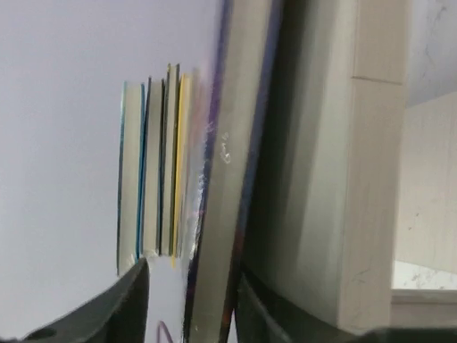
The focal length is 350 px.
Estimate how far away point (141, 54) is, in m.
0.620
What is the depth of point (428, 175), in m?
0.412
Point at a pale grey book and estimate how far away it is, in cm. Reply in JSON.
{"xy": [154, 103], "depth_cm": 40.4}
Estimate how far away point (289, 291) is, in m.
0.117
